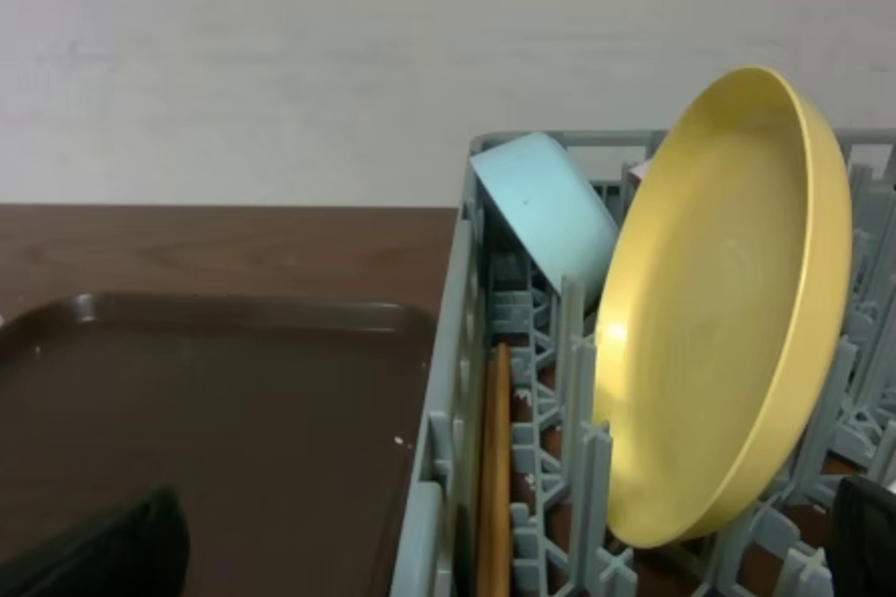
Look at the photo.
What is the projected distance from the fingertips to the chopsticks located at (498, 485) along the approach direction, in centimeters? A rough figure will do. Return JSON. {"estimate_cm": 16}
